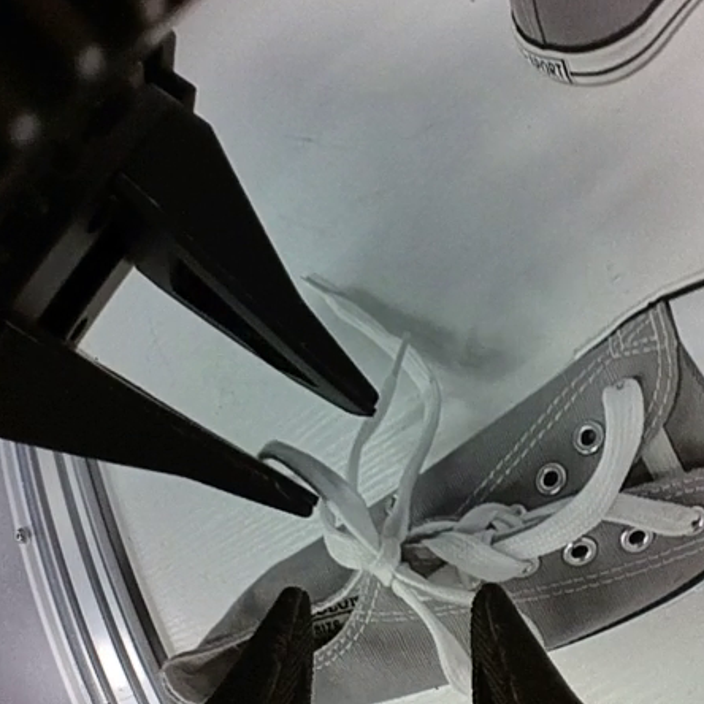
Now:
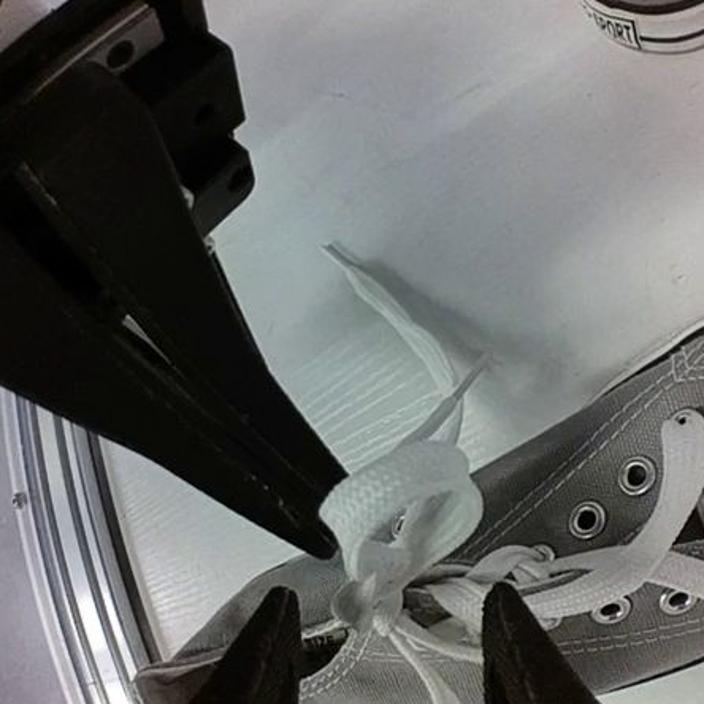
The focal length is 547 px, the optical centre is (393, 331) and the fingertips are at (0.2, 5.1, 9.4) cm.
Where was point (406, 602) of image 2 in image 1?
[404, 556]
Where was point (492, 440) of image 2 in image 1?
[466, 424]
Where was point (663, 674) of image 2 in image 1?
[638, 613]
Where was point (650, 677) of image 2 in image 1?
[626, 617]
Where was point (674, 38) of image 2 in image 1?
[600, 71]
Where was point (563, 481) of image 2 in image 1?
[528, 449]
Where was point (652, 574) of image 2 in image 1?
[608, 513]
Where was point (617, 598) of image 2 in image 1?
[583, 538]
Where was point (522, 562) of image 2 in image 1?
[499, 514]
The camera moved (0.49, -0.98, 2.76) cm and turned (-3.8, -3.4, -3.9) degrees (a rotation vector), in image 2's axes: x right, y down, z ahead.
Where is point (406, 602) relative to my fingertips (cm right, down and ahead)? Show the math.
Match in image 1: (404, 556)
Lens distortion: too large to triangulate
Depth by eye ≈ 11.3 cm
Right of the camera ≈ 0.3 cm
Down from the camera ≈ 6.1 cm
Offset = (right, down, depth) - fingertips = (0.3, 6.1, 11.3) - (0.2, 5.1, 9.4) = (0.1, 1.0, 1.9) cm
Between the fingers? maybe
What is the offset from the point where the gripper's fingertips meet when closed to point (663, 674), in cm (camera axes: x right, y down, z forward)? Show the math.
Match in image 1: (638, 613)
Lens distortion: too large to triangulate
Depth by eye ≈ 11.4 cm
Right of the camera ≈ 7.2 cm
Down from the camera ≈ 9.2 cm
Offset = (right, down, depth) - fingertips = (7.2, 9.2, 11.4) - (0.2, 5.1, 9.4) = (7.0, 4.1, 2.0) cm
Between the fingers? no
